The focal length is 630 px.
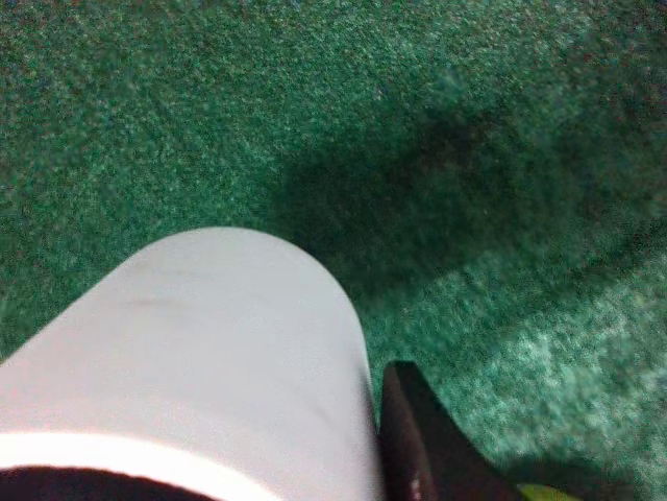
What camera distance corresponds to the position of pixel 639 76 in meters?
0.228

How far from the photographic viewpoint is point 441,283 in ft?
0.814

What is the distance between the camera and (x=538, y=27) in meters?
0.225

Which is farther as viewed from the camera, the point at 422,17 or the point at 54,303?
the point at 54,303

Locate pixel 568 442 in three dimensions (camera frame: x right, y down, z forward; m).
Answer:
(0.097, 0.081, 0.265)

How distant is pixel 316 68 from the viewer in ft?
0.751

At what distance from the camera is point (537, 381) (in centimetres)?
25.8

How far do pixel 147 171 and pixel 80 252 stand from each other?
0.042 meters

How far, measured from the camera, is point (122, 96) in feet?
0.760

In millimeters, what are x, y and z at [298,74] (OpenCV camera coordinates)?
(-13, -62, 229)

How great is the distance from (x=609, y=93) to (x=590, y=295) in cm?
7.6

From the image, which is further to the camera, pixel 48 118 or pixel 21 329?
pixel 21 329

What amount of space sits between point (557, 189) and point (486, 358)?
0.236 ft

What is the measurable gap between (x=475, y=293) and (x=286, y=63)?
0.113 metres

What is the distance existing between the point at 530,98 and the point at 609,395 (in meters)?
0.124

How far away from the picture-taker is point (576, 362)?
0.256m

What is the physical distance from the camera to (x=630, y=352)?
255mm

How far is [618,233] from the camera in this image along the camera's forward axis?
243 millimetres

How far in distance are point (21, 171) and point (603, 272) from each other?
22.4 centimetres

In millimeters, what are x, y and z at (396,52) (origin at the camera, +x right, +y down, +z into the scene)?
(23, -69, 227)
